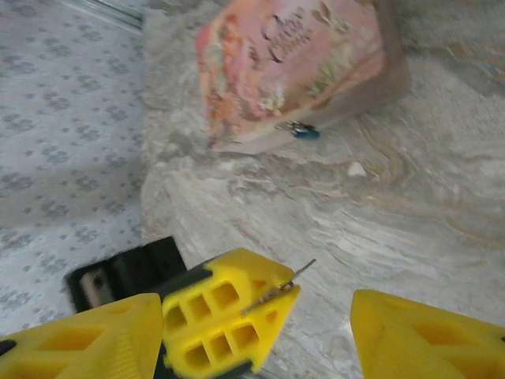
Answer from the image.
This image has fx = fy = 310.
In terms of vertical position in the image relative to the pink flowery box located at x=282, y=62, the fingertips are further down.
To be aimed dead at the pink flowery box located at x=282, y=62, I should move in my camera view up.
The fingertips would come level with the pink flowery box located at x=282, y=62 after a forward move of 0.295m.
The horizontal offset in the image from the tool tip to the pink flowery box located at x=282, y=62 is 0.032m to the right.
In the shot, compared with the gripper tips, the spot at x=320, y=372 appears lower.
